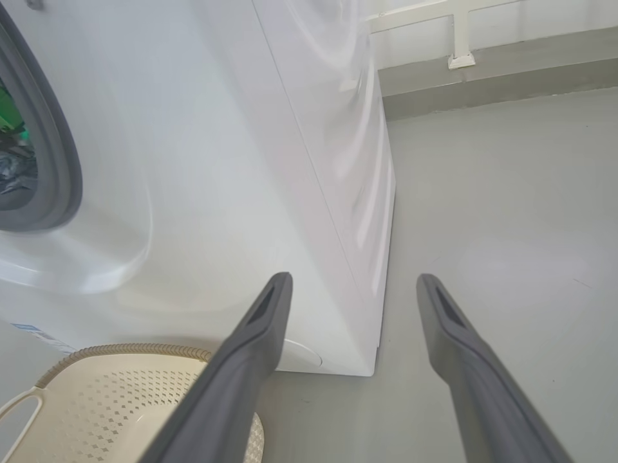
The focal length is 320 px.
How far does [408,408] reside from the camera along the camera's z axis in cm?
34.3

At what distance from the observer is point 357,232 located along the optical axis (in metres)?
0.352

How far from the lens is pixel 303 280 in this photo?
0.254 m

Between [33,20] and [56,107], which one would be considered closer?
[33,20]

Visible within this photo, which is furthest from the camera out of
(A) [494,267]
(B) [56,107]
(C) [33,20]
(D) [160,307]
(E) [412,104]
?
(E) [412,104]

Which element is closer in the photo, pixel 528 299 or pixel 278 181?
pixel 278 181

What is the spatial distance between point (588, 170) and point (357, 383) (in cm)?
54.3

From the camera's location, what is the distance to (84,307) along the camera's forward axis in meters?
0.400

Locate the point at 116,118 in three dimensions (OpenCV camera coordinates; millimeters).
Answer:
(-110, -65, 200)

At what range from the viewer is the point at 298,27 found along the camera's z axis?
23.1 cm

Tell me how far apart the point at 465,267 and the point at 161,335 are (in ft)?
1.423

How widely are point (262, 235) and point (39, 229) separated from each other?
259 millimetres

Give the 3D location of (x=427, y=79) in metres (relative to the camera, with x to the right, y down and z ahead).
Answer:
(0.310, -0.398, 0.828)

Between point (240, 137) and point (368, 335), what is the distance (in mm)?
274

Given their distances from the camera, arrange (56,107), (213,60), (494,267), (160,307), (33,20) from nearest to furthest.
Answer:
(213,60)
(33,20)
(56,107)
(160,307)
(494,267)

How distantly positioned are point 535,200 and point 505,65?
45.9 cm

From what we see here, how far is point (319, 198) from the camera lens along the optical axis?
0.820 feet

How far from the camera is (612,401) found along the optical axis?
26.9 centimetres

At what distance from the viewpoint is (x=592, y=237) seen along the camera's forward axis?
0.416 meters

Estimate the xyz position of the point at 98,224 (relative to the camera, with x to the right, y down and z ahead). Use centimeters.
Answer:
(-18.6, -0.6, 30.4)

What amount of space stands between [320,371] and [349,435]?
80 mm

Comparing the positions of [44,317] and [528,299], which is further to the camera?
[44,317]

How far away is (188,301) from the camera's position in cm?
32.9
